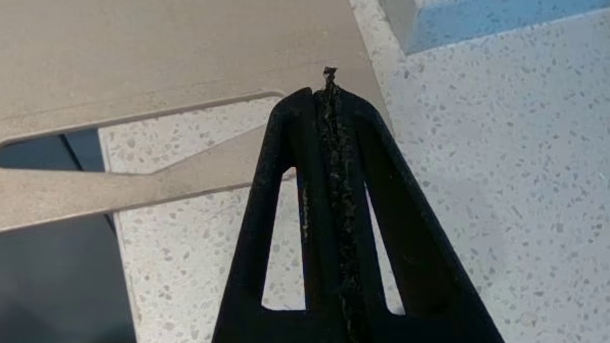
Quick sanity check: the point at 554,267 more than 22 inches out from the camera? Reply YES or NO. NO
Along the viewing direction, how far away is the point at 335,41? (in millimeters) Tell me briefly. The camera is separated from the point at 335,41 by 352 millimeters.
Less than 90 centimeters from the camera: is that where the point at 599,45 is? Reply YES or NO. YES
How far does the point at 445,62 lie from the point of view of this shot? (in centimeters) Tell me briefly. The camera sees the point at 445,62 at a depth of 35.6 centimeters.
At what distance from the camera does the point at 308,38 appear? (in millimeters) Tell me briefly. The point at 308,38 appears at a camera distance of 351 millimeters.
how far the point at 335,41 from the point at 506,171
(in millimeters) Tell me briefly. The point at 335,41 and the point at 506,171 sit about 109 millimeters from each other.
